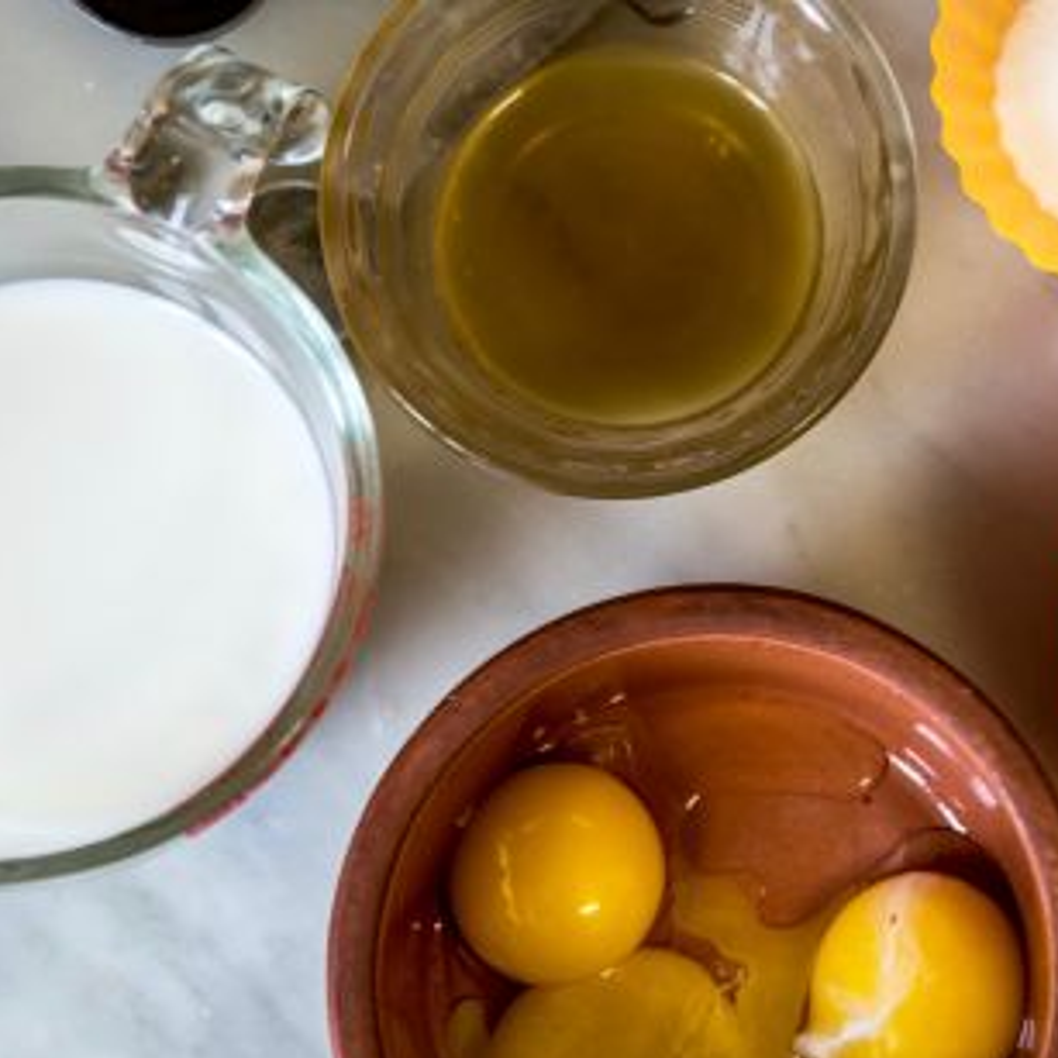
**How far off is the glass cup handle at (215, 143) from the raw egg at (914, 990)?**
The straight-line distance between the raw egg at (914, 990) and the glass cup handle at (215, 143) is 18.3 cm.

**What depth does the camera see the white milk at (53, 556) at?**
From the lens, the white milk at (53, 556) is about 51.4 cm away.

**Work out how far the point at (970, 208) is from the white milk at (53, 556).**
The point at (970, 208) and the white milk at (53, 556) are 17.6 cm apart.

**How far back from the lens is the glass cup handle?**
The distance between the camera and the glass cup handle comes out to 49.9 cm.

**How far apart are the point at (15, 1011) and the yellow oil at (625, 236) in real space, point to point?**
The segment joining the point at (15, 1011) and the yellow oil at (625, 236) has a length of 18.0 cm.

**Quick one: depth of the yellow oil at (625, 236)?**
The image puts the yellow oil at (625, 236) at a depth of 54.3 cm.

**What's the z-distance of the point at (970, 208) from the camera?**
Relative to the camera, the point at (970, 208) sits at a depth of 56.0 cm.

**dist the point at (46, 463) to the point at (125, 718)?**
The Euclidean distance from the point at (46, 463) to the point at (125, 718) measures 4.5 cm.

